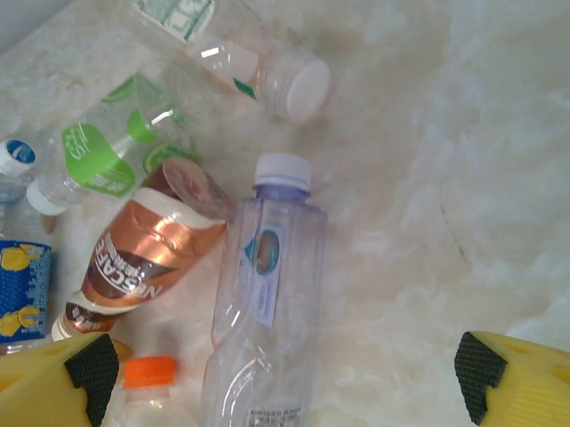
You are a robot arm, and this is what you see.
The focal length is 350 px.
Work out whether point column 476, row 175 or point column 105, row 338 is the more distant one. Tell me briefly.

Point column 476, row 175 is the more distant one.

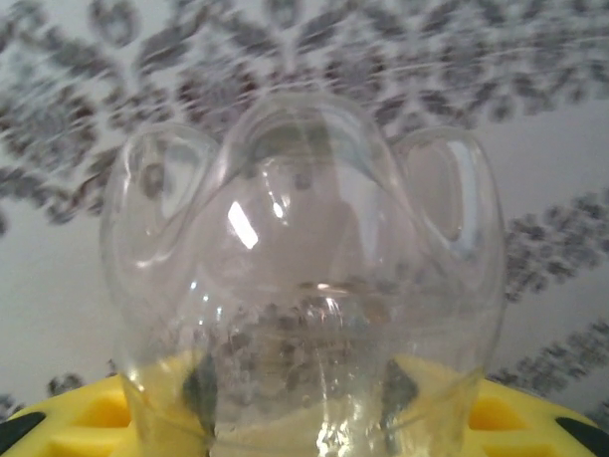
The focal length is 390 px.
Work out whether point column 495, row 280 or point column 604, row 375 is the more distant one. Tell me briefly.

Point column 604, row 375 is the more distant one.

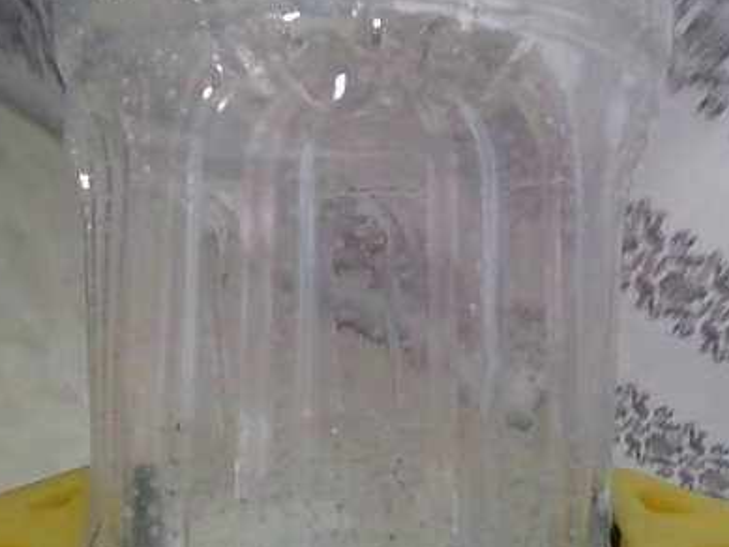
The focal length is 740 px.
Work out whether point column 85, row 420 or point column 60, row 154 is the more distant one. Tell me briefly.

Point column 60, row 154 is the more distant one.

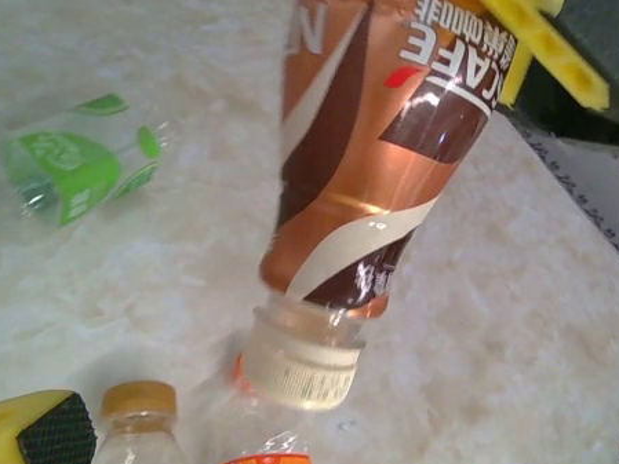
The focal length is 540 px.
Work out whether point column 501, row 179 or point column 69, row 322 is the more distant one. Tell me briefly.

Point column 501, row 179 is the more distant one.

